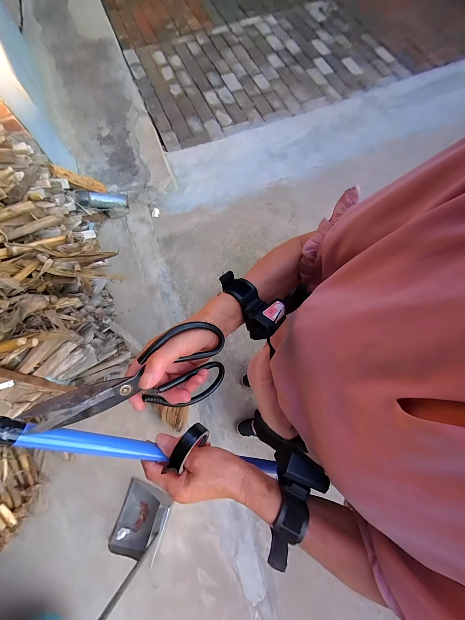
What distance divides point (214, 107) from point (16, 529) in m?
3.131

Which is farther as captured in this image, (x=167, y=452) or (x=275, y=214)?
(x=275, y=214)

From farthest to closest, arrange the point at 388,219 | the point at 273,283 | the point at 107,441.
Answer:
the point at 273,283
the point at 107,441
the point at 388,219

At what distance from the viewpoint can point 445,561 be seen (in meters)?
0.172

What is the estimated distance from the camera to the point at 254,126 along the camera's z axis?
198.8 centimetres

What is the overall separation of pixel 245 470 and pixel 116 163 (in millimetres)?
2049

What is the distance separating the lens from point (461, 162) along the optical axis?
174 mm

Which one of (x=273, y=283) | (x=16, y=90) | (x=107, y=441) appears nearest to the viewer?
(x=107, y=441)

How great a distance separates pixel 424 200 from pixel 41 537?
166.8 cm

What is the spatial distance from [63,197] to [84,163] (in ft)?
3.151

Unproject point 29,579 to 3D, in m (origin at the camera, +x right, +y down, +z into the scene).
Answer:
(-0.836, 1.111, 0.977)

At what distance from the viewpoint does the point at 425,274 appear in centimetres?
18.2

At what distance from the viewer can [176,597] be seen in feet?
3.201

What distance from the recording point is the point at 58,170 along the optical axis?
4.079 ft

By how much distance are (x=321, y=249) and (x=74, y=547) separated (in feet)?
4.911

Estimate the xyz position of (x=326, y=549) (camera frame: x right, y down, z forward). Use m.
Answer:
(0.105, 0.269, 0.266)

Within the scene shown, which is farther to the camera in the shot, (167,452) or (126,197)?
(126,197)

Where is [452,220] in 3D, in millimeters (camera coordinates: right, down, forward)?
(157, -64, 170)

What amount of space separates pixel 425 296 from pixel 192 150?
6.966 feet

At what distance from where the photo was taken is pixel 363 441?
209 mm

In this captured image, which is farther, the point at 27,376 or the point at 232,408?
the point at 232,408

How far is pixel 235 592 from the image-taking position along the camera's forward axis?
0.955 m

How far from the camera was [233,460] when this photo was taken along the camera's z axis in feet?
0.929
